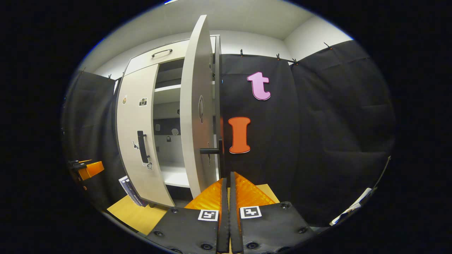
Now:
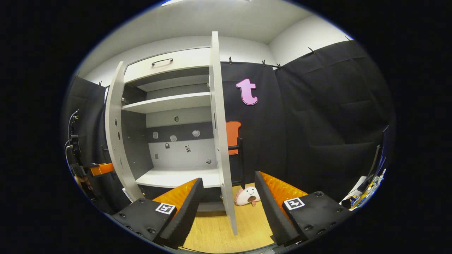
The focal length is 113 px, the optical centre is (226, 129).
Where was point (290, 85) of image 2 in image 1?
[306, 81]
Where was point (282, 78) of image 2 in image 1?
[298, 73]
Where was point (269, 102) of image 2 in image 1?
[283, 98]
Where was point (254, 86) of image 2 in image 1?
[267, 80]
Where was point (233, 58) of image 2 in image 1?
[245, 51]
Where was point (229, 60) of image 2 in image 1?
[240, 52]
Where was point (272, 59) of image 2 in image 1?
[287, 54]
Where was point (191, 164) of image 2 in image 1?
hidden
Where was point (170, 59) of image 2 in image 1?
[169, 50]
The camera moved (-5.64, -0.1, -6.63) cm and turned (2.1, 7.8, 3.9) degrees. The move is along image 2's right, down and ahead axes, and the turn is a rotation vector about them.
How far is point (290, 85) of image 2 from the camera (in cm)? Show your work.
Same point in image 1: (306, 81)
Lens distortion: too large to triangulate
Estimated depth ~ 84.2 cm
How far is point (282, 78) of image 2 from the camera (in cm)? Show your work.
Same point in image 1: (298, 73)
Lens distortion: too large to triangulate
Estimated depth ~ 90.6 cm
